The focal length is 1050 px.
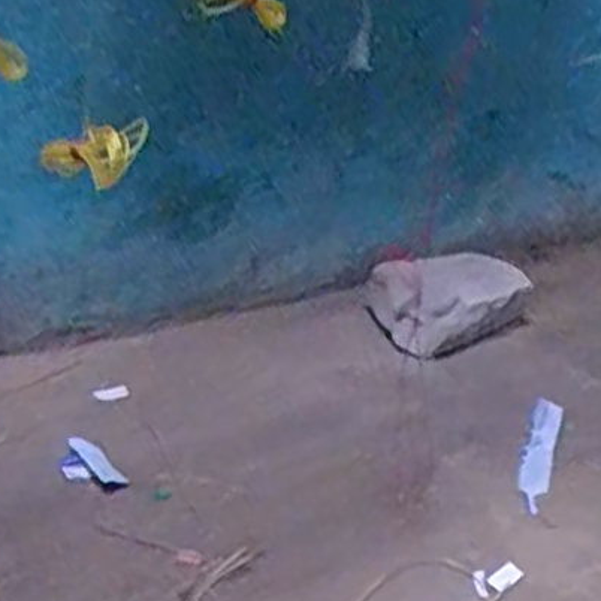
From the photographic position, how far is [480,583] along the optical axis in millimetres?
969

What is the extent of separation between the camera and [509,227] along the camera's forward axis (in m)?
1.451

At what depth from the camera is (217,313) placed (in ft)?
4.428

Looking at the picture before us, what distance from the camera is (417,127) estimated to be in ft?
4.199

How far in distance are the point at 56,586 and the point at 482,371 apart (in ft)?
1.841

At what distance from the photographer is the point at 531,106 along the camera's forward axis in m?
1.349

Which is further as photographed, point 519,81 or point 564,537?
point 519,81

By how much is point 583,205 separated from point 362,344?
424mm

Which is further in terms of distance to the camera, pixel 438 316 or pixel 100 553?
pixel 438 316

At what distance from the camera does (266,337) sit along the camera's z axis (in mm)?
1321

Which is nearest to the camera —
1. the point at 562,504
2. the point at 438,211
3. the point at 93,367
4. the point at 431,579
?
the point at 431,579

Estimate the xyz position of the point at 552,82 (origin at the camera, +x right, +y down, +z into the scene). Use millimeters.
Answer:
(324, -280, 1338)

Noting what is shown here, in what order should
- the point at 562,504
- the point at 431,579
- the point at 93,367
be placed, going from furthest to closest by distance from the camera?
the point at 93,367, the point at 562,504, the point at 431,579

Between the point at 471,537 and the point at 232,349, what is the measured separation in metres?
0.419

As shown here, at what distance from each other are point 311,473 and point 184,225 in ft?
1.161

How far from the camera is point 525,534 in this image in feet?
3.418

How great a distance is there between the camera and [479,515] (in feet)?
3.442

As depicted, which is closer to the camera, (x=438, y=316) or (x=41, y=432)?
(x=41, y=432)

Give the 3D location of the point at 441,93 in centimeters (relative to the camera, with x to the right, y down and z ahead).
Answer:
(17.0, -24.8, 125.6)

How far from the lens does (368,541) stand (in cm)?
100.5

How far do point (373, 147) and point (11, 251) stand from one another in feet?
1.446

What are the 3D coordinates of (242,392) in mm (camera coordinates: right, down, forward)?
(-67, 108, 1232)

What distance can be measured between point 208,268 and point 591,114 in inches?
21.91
